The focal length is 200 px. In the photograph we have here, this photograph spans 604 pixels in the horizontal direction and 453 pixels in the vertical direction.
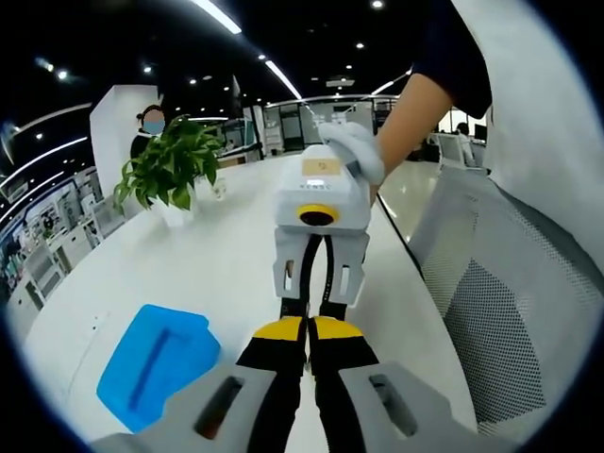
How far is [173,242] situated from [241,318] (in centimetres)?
37.2

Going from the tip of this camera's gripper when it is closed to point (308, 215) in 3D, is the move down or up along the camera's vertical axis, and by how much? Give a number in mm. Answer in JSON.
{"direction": "up", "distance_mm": 66}

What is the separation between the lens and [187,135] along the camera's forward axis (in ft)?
1.60

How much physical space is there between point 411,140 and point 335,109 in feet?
19.31

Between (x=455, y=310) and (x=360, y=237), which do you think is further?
(x=455, y=310)

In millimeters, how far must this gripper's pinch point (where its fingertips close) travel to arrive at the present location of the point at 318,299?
148

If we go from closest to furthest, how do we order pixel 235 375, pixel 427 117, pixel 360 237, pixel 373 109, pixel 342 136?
pixel 235 375
pixel 342 136
pixel 360 237
pixel 427 117
pixel 373 109

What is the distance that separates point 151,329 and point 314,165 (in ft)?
0.96

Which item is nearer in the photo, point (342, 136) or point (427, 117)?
point (342, 136)

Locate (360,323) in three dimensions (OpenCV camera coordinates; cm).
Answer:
(6.6, 11.5, 21.2)

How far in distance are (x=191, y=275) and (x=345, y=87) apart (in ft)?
20.55

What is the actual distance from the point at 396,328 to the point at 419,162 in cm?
578.5

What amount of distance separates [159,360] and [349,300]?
0.26 m

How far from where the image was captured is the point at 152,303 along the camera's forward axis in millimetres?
261

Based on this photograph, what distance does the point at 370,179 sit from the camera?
0.451 feet

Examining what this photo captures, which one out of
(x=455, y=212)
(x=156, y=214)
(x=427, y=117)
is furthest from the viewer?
(x=156, y=214)

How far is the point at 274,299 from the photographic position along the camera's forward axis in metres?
0.27

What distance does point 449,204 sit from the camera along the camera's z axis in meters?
0.26

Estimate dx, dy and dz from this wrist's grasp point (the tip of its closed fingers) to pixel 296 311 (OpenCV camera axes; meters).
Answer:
(-0.011, 0.014, 0.043)

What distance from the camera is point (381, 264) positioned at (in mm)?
300

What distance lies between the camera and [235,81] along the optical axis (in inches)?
53.57

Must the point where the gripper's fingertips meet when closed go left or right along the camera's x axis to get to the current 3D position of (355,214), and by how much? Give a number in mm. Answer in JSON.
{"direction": "right", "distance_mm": 31}

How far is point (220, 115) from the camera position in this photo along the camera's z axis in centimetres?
451.2

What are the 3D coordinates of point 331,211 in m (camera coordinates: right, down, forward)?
(0.016, -0.010, 0.126)

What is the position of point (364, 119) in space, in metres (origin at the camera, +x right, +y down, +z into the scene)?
(1.744, -3.187, 5.119)

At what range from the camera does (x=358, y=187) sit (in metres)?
0.12

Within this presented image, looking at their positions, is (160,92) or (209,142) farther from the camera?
(160,92)
